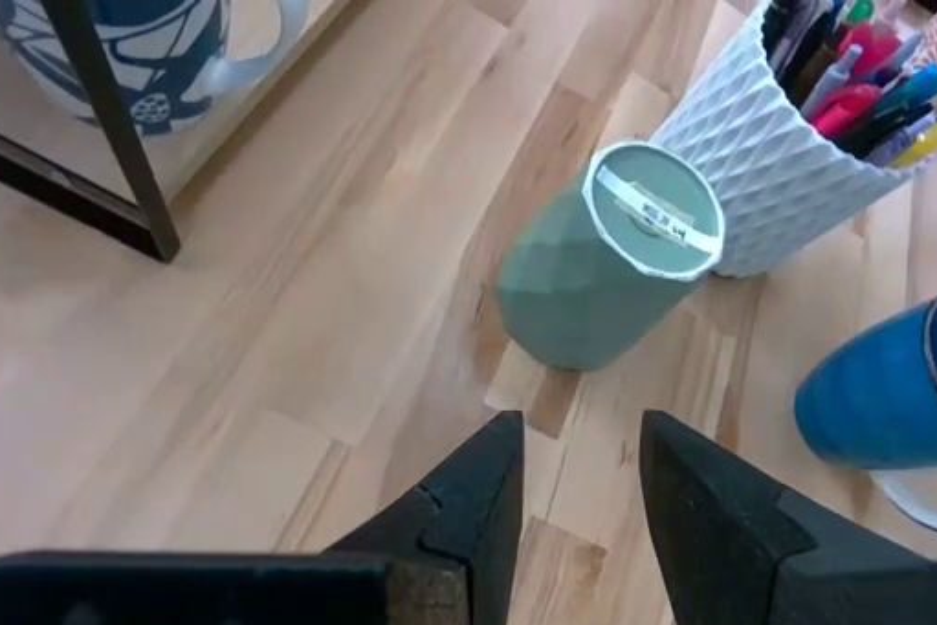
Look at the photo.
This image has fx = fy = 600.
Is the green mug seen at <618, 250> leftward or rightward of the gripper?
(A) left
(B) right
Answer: (B)
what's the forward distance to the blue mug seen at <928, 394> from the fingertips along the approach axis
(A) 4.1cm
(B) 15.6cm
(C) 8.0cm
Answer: (B)
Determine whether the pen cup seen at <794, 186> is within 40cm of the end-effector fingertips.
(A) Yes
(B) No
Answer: (A)
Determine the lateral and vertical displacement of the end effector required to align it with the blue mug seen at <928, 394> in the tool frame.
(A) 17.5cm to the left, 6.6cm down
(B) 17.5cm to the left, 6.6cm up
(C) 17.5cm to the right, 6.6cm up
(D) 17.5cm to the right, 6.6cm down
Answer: (D)
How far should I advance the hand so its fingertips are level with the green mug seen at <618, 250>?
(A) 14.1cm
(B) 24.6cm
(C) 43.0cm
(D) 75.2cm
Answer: (A)
